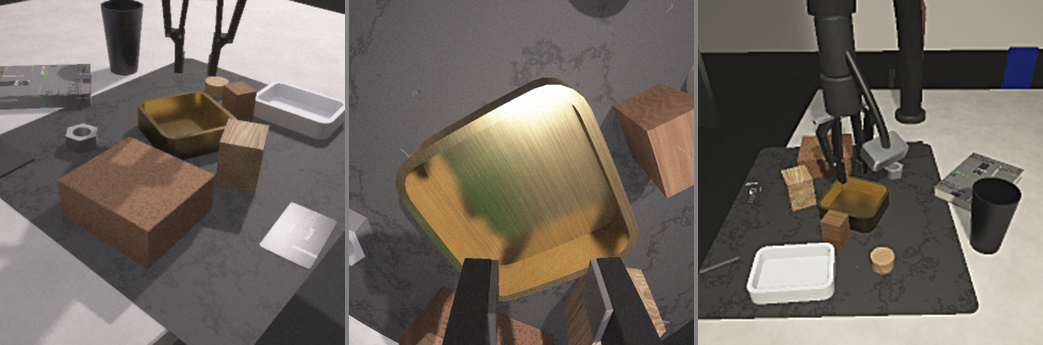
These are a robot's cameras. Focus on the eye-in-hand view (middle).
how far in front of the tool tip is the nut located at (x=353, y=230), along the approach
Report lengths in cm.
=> 7.5
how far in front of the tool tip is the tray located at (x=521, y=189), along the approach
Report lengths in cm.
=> 8.6
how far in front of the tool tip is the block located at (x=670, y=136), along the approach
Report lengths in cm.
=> 3.4
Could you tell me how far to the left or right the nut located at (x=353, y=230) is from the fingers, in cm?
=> left by 12.6
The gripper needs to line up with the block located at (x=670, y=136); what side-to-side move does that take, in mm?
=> right by 57
